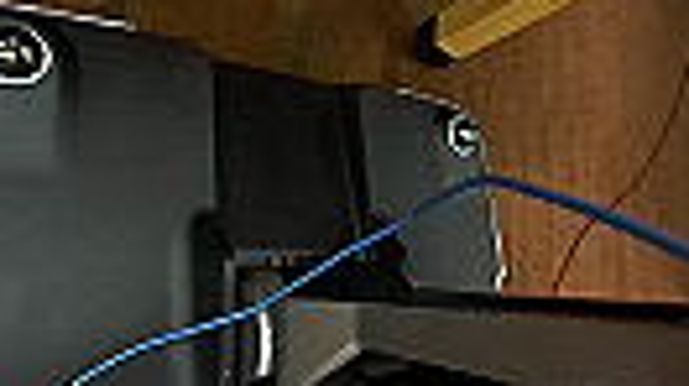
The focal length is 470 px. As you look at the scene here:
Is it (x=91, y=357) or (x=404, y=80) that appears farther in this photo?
(x=404, y=80)

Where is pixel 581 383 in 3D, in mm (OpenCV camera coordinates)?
(99, 79, 195)

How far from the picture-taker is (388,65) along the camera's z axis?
1021mm

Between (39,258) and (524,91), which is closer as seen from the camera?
(39,258)

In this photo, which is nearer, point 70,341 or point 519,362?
point 519,362

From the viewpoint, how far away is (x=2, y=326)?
1.209ft

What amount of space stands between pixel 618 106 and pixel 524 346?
1.63 m

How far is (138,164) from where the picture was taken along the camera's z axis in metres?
0.44

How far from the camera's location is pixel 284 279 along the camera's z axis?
40.3 centimetres

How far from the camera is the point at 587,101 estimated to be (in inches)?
57.48

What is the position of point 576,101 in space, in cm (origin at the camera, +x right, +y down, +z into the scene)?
(70.6, -27.8, 142.5)

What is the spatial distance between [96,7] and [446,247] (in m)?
0.62

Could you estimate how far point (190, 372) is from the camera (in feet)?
1.32

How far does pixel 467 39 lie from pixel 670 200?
48.65 inches

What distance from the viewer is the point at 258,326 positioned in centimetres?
38.0

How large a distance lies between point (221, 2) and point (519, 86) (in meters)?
0.82

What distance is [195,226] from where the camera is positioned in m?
0.45

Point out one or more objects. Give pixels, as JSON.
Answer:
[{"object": "blue cable", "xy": [347, 252]}]
